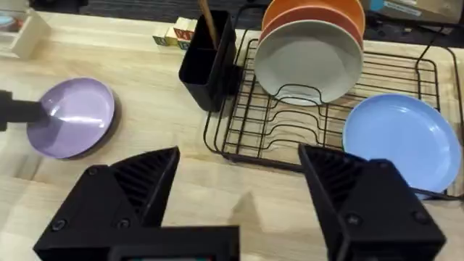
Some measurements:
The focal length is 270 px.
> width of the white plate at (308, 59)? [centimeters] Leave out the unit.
17.2
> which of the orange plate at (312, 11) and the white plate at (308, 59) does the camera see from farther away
white plate
